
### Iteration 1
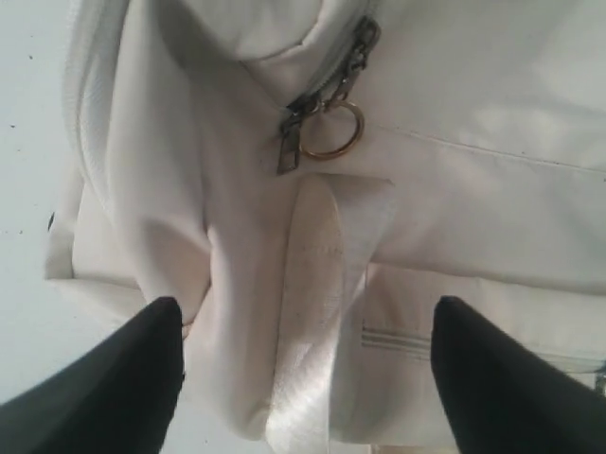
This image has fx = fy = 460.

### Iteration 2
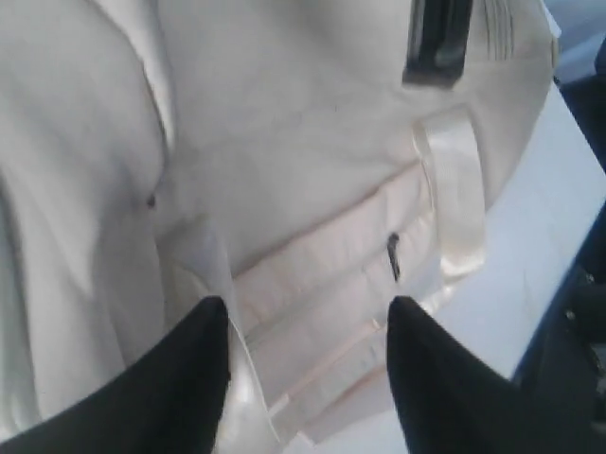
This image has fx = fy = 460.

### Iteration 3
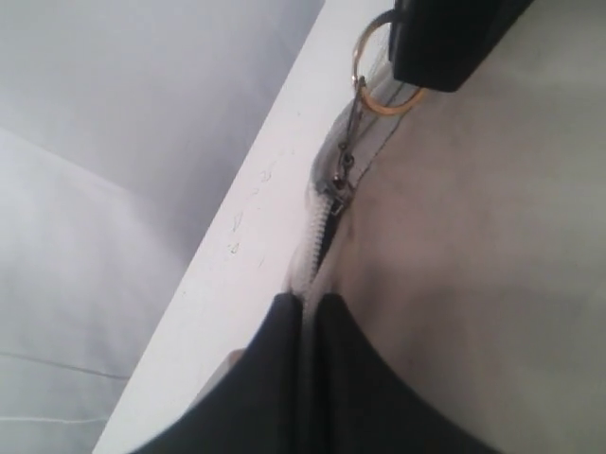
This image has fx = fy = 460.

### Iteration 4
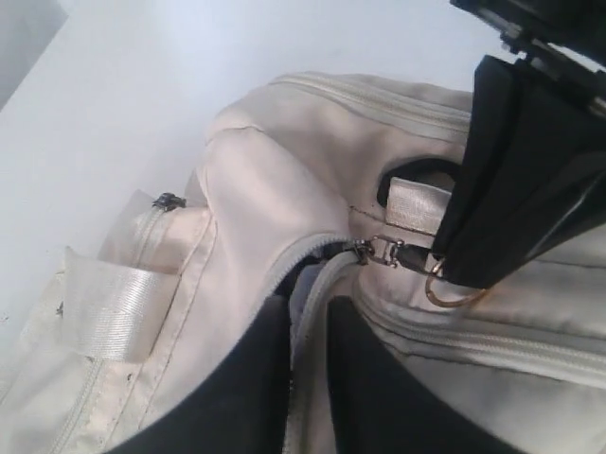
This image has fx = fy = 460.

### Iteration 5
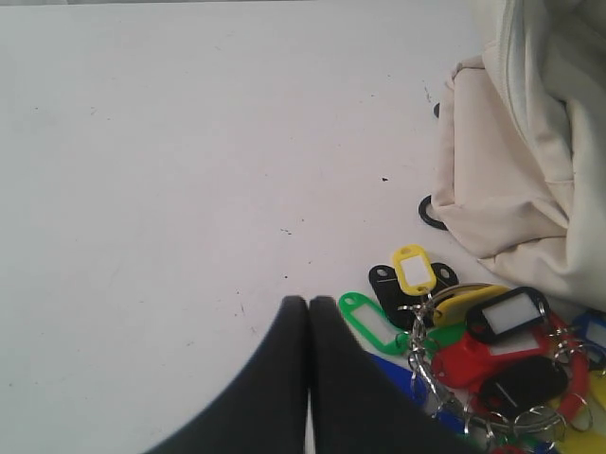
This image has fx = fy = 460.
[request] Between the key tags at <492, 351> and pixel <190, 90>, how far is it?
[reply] around 36.4 centimeters
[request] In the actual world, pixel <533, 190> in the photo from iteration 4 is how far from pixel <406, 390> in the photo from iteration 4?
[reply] around 9.8 centimeters
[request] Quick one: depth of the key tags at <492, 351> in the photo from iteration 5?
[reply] around 24.3 centimeters
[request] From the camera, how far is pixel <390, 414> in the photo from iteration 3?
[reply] around 6.8 centimeters
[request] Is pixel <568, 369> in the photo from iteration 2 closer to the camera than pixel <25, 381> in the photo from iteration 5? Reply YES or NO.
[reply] NO
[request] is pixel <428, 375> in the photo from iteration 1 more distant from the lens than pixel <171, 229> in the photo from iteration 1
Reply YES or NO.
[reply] YES
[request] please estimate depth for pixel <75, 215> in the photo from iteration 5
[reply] around 33.5 centimeters
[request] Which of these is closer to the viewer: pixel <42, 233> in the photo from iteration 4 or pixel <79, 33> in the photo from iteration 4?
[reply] pixel <42, 233> in the photo from iteration 4
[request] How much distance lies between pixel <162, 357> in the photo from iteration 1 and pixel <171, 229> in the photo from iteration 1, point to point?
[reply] around 5.7 centimeters
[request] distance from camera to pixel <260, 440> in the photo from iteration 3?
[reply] around 6.1 centimeters
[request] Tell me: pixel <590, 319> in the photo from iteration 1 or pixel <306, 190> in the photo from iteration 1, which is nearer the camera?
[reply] pixel <306, 190> in the photo from iteration 1
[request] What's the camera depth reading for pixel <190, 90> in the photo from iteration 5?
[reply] around 47.0 centimeters
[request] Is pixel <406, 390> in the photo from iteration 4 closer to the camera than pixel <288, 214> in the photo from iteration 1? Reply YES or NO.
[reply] YES
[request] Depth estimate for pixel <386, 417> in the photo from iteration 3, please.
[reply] around 6.8 centimeters
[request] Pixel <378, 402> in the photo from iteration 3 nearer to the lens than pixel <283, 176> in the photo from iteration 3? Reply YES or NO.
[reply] YES
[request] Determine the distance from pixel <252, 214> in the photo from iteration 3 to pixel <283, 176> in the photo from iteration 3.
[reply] around 4.3 centimeters
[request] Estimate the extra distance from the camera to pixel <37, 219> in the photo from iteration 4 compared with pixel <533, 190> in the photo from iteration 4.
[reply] around 29.3 centimeters
